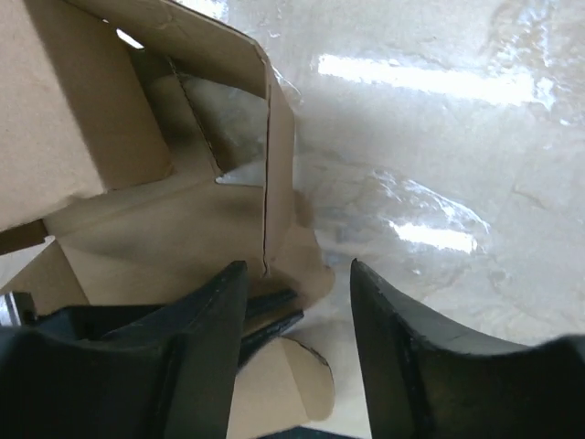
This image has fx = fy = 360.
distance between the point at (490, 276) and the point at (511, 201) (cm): 4.3
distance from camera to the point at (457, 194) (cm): 18.6
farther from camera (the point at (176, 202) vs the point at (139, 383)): point at (176, 202)
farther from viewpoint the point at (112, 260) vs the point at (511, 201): point at (112, 260)
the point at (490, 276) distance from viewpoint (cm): 19.6
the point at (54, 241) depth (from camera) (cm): 21.9
